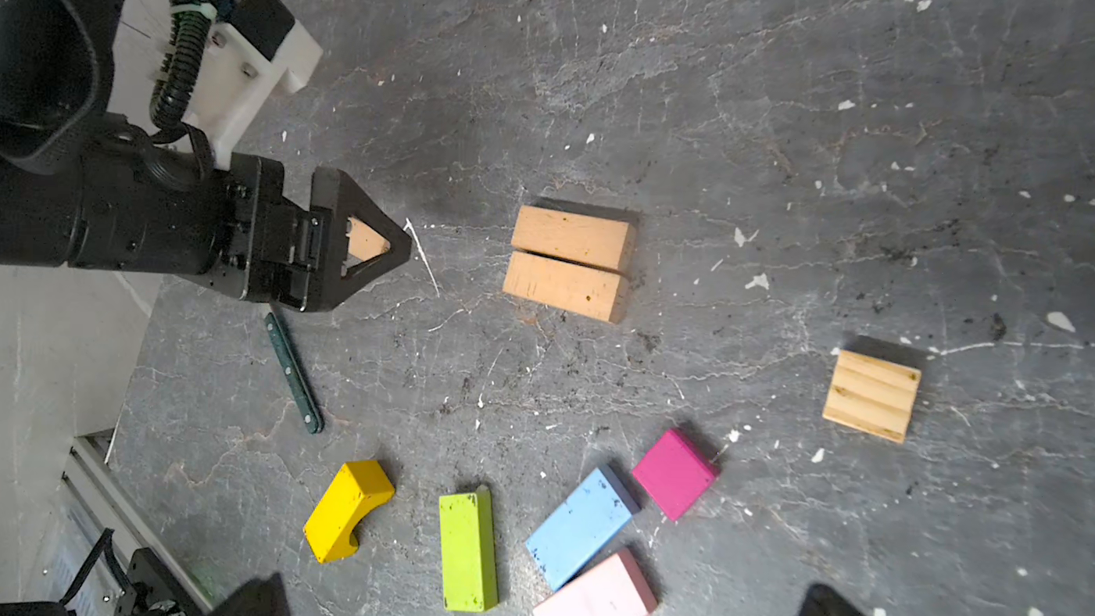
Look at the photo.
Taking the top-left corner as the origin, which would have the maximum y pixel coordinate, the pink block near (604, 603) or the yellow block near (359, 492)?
the pink block
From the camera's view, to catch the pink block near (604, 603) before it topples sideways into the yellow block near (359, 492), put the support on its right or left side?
left
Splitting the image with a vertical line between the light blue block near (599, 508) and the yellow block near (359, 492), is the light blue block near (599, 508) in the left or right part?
right
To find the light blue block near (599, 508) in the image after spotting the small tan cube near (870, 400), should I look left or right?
left
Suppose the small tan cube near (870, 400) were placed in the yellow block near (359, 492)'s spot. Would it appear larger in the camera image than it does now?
no
